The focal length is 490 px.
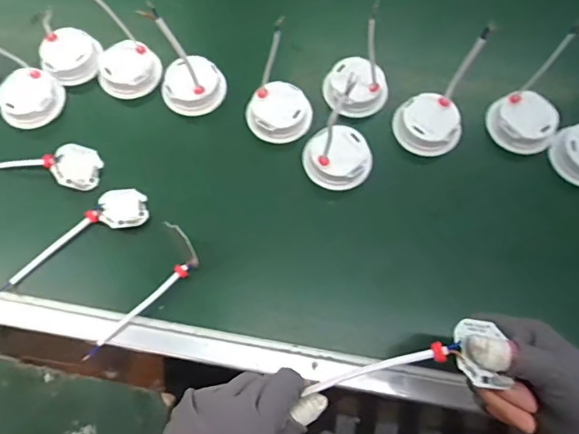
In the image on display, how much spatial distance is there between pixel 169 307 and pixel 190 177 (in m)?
0.152

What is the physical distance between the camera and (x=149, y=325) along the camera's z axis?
46.8cm

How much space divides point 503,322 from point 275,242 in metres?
0.257

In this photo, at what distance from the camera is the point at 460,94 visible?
0.545m

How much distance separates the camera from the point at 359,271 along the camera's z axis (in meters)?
0.515

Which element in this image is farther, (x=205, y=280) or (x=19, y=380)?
(x=205, y=280)

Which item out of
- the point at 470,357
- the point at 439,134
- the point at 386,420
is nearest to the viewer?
the point at 470,357

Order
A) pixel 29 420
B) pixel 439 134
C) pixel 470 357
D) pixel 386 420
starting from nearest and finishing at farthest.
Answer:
pixel 470 357 < pixel 29 420 < pixel 439 134 < pixel 386 420

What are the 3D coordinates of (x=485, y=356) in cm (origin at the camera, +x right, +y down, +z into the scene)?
(13.5, 9.6, 34.1)

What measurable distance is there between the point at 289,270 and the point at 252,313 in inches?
2.65

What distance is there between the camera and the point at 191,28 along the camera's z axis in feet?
4.393

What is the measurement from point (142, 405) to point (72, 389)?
7.2cm

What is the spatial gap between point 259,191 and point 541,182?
12.63 inches

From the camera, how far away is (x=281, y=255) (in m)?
0.550

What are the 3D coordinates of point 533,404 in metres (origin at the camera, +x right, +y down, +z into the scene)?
(0.168, 0.129, 0.343)

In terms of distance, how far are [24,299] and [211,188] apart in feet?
0.737

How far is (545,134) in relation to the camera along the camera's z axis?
545 mm

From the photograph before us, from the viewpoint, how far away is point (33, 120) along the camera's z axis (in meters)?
0.551

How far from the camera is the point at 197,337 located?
465 mm

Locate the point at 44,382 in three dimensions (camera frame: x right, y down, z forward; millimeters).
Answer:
(-243, 165, 477)

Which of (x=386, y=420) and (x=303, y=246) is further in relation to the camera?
(x=386, y=420)

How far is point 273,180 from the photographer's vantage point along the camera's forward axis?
548 mm

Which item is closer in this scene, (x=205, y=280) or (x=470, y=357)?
(x=470, y=357)
